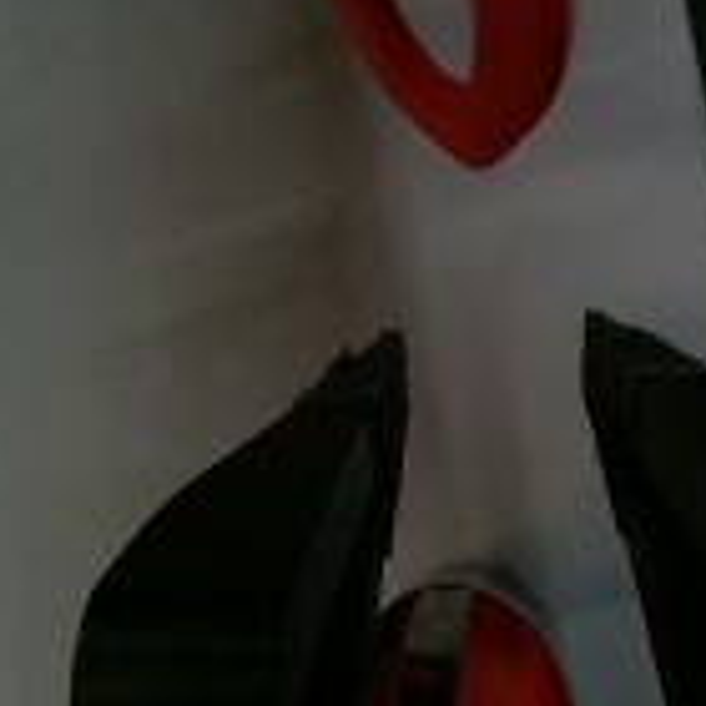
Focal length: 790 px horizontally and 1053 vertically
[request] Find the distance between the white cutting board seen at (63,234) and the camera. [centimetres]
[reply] 24.5 cm.
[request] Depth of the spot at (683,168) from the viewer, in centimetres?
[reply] 20.1 cm.
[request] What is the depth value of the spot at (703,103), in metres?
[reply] 0.201 m.
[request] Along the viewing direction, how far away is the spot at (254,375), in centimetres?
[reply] 22.5 cm.
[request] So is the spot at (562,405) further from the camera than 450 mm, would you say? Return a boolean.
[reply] False
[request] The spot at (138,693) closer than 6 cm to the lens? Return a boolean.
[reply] False
